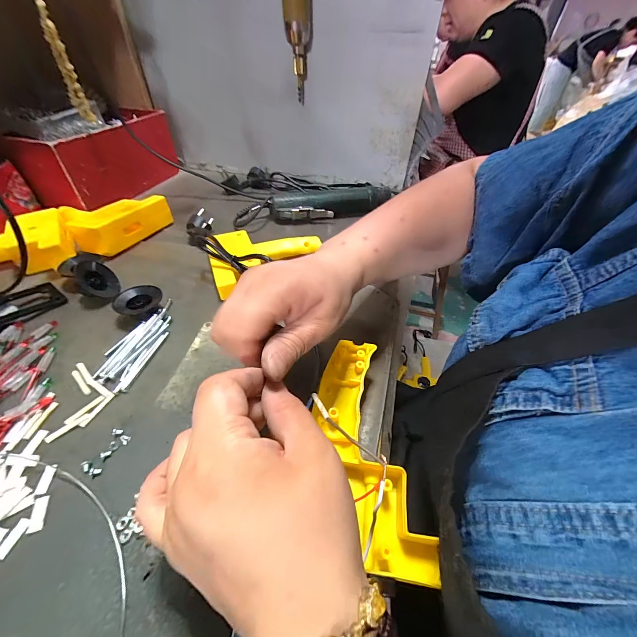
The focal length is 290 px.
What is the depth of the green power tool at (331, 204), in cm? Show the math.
Edges: (268, 204), (394, 194)
Real span across the view: about 22.0 cm
Span in pixels = sqrt((394 - 268)^2 + (204 - 194)^2) = 126 px
Distance = focal length * real span / span in pixels = 290 * 22.0 / 126 = 50.6 cm
